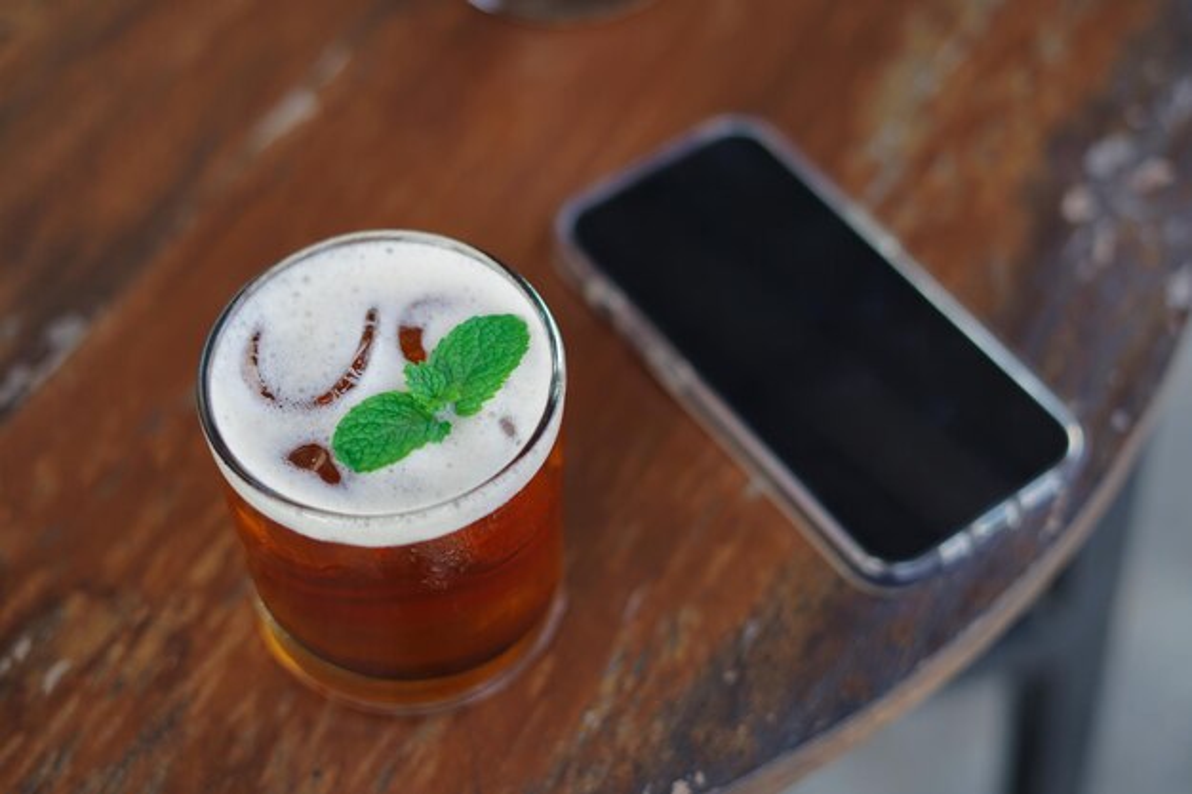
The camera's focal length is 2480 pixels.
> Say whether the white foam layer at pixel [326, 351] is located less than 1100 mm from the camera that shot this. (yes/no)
yes
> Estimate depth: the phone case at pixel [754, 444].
Looks like 23.3 in.
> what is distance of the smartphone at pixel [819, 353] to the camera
I'd say 23.9 in.
